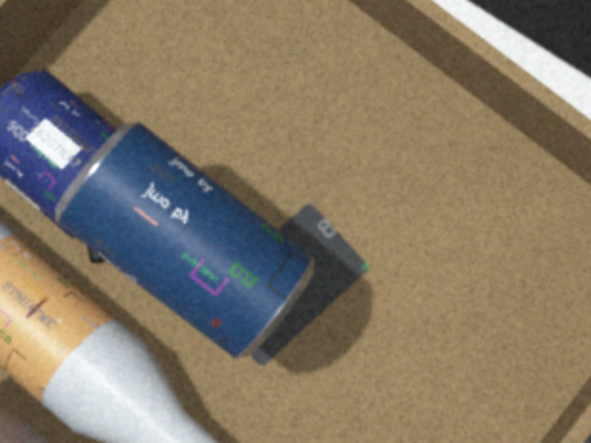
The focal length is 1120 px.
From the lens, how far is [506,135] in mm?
664

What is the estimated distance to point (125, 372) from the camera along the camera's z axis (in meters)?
0.603

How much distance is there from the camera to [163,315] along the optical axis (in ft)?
2.172

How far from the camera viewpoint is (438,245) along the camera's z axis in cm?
65.6

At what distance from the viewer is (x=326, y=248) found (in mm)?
660

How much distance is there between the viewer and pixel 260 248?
56.0cm

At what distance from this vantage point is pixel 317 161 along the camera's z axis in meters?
0.671

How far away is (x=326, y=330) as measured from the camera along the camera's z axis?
65.3 centimetres
